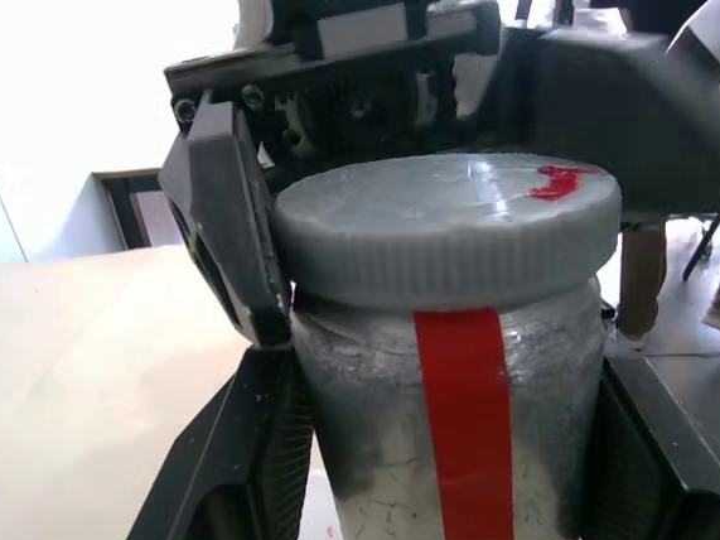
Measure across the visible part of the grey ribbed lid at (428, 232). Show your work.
Real size ~ 4.5 cm
Edges: (276, 232), (617, 232)
Size in the image = 617 - 276 = 341 px
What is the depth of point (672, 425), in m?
0.064
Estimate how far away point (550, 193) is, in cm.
6.5
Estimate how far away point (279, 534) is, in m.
0.070
